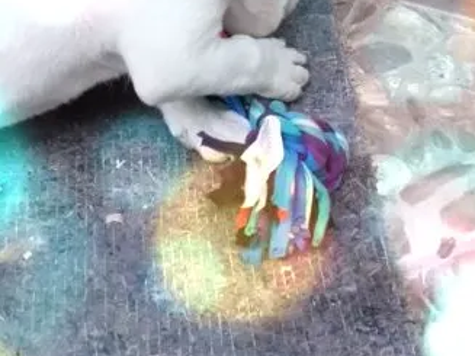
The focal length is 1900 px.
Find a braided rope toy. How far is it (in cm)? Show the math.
Location: (283, 178)
Edges: (282, 103), (283, 257)
Size in pixels = sqrt((283 - 282)^2 + (257 - 103)^2) = 154 px
Actual size ≈ 11.0 cm
Distance from the camera = focal length * actual size / size in pixels = 1900 * 11.0 / 154 = 135.7 cm
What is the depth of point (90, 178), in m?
1.420
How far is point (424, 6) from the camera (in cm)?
158.4
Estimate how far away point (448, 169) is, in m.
1.435
